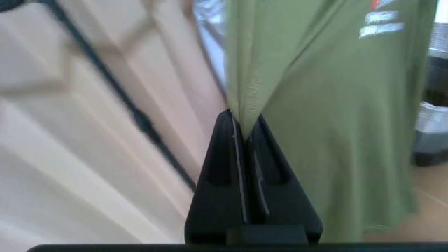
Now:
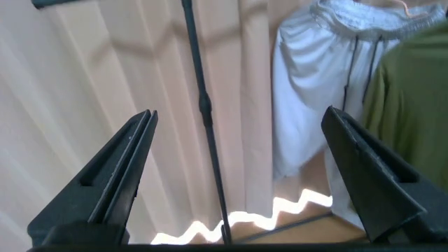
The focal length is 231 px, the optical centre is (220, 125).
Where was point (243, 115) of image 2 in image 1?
[196, 110]
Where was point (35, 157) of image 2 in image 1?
out of view
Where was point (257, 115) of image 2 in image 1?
[210, 106]
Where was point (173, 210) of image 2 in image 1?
[165, 231]
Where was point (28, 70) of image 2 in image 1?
out of view
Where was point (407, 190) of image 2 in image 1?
on the gripper
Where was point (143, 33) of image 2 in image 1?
[38, 64]
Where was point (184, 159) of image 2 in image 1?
[154, 178]
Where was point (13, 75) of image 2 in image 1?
out of view
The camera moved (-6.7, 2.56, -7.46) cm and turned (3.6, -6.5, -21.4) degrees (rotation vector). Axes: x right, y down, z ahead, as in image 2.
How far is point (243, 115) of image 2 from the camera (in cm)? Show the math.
Same point in image 1: (196, 110)
Lens distortion: small
Corrected for the turn = (196, 110) rotated by (-3.6, 6.5, 21.4) degrees = (226, 121)
Shift in x = 226 - 243 = -17 px
Pixels from centre = 226 - 220 = 6 px
Depth = (focal length × move right - pixels from centre × move ahead) / shift = (231 × (-6.7) - 6 × (-7.46)) / (-17) = (-1547.7 - (-44.76)) / (-17) = -1502.94 / (-17) = 88.4 cm
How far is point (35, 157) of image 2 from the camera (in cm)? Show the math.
Same point in image 1: out of view, so can't triangulate
Depth by eye ≈ 78.2 cm
